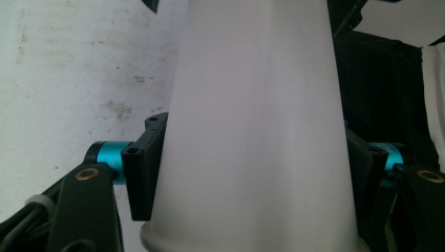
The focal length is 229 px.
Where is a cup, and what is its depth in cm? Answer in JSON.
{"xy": [252, 105], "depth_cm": 7.0}
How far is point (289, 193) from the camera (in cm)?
6.5
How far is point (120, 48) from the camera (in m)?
0.20
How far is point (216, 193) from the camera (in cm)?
6.6
